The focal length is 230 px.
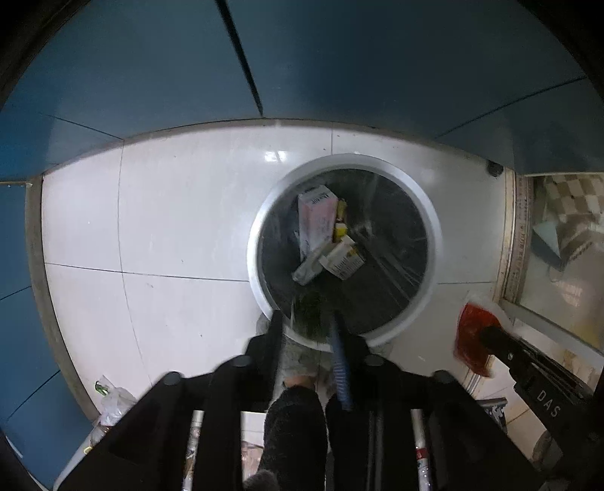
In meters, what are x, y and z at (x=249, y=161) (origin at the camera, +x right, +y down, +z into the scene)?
(-0.130, -0.221, 0.501)

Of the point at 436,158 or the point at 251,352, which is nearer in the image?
the point at 251,352

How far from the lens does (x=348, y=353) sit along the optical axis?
8.6cm

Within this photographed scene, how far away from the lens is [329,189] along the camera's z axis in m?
0.36

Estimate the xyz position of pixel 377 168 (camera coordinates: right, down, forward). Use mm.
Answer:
(92, -109, 268)

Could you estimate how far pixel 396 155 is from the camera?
50.5cm

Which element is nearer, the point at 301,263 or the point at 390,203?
the point at 390,203

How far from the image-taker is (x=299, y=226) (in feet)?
1.31

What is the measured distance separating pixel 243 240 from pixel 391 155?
420 millimetres

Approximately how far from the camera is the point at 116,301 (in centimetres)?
56.6

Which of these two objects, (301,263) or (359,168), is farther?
(301,263)

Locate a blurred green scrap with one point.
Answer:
(310, 312)

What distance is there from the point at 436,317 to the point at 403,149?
19.18 inches

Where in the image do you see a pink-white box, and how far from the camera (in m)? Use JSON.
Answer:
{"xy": [315, 219], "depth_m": 0.369}

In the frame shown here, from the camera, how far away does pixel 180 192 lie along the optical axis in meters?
0.51

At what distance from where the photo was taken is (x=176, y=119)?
13.76 inches

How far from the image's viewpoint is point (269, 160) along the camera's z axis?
503 millimetres

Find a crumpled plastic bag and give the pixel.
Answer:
(111, 400)

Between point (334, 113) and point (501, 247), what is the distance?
0.68 meters

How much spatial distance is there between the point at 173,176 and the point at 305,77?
43.1 centimetres
